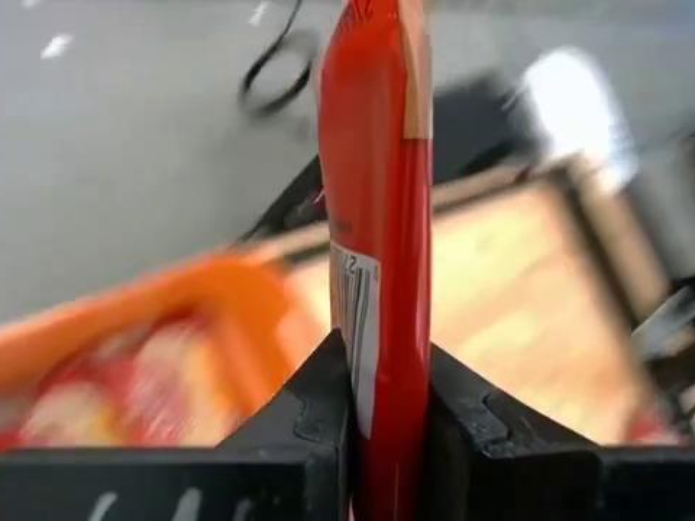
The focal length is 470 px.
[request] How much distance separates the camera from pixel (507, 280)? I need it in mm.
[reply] 672
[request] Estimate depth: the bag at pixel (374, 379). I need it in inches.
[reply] 2.9
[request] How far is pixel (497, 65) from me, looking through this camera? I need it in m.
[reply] 2.254
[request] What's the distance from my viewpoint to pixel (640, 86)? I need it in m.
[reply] 2.979
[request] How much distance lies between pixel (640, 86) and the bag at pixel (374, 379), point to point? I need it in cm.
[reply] 361.1
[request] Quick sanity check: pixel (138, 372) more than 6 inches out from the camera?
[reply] yep
